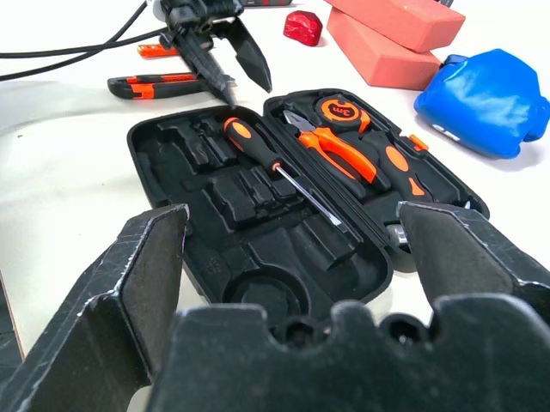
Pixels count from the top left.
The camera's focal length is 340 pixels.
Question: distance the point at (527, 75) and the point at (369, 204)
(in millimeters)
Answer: Approximately 280 mm

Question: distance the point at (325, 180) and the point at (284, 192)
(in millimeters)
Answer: Approximately 44 mm

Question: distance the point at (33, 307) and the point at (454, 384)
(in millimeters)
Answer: Approximately 242 mm

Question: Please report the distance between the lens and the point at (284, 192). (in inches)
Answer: Approximately 11.7 in

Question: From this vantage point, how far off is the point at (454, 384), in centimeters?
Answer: Approximately 4.0 cm

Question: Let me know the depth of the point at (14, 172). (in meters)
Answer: Approximately 0.277 m

